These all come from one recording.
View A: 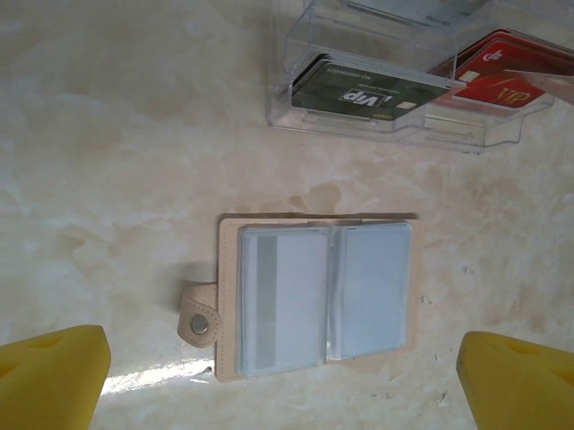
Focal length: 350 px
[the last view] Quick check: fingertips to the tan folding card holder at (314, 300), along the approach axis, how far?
4.7 inches
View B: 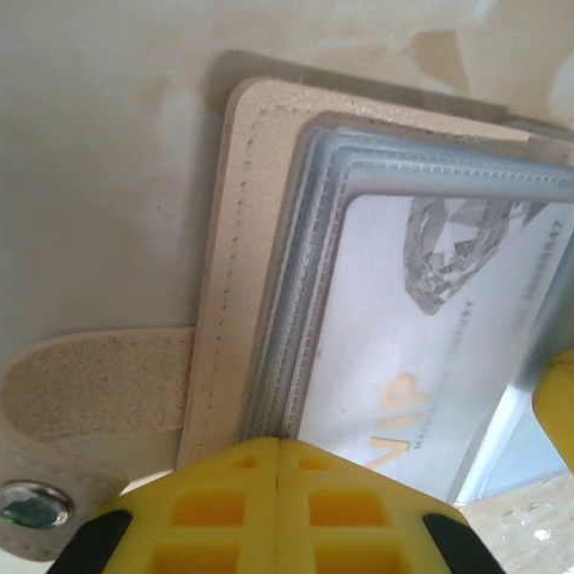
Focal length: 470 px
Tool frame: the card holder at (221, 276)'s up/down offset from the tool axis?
up 1.6 inches
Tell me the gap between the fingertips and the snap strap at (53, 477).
1.7 inches
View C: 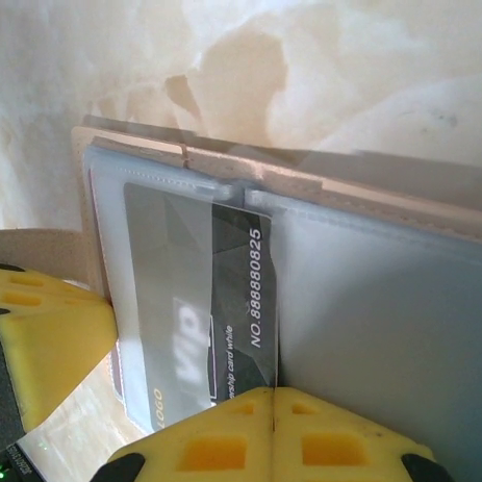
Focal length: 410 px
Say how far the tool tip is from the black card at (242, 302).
1.0 inches
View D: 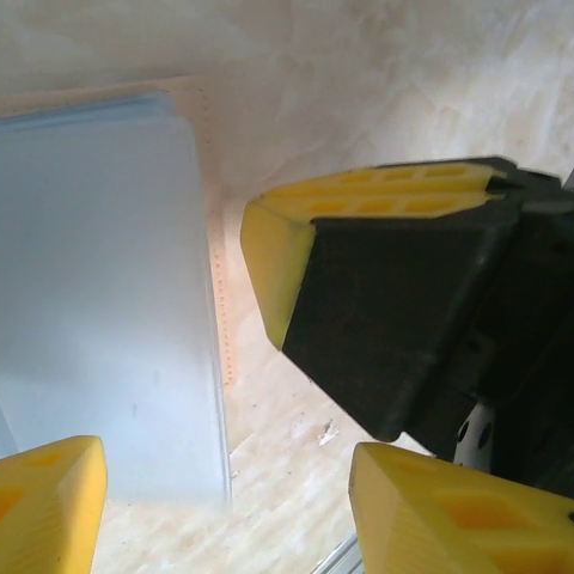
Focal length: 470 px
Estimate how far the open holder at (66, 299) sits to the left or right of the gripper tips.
left 1.6 inches
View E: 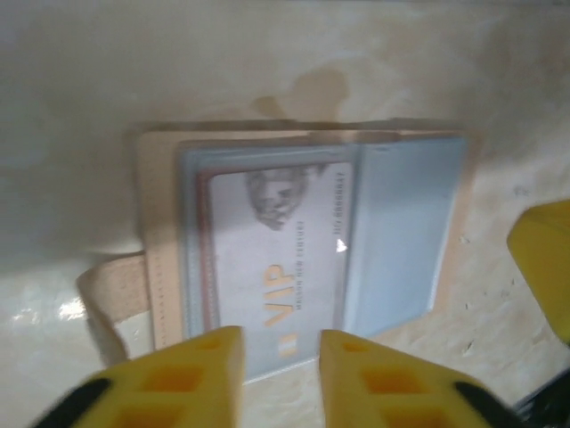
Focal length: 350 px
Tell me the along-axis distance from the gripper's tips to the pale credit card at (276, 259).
1.8 inches
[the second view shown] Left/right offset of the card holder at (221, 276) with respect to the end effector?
left 0.4 inches
